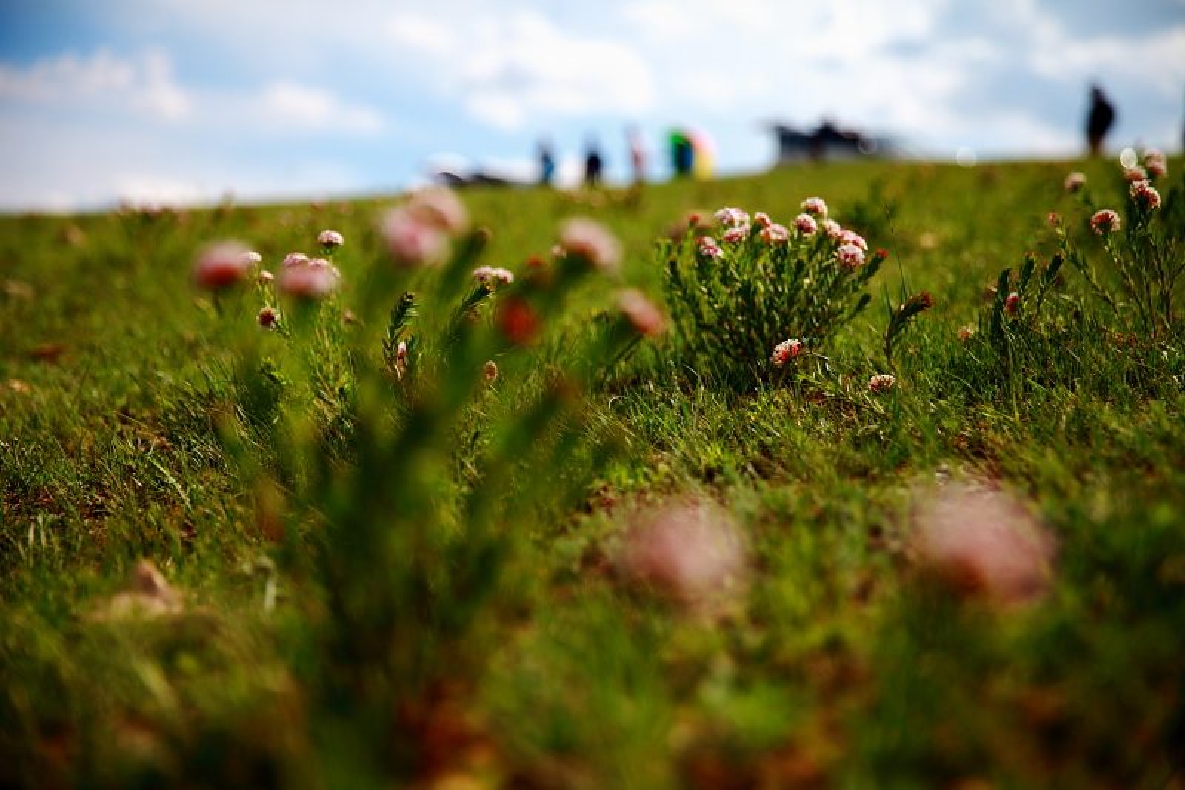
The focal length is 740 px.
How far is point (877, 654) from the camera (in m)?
0.407
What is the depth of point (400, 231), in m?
0.401
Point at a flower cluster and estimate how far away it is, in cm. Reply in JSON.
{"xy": [422, 227], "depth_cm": 40.3}
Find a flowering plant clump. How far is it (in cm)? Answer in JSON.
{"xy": [763, 286], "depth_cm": 77.7}
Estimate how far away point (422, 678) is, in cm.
41.7
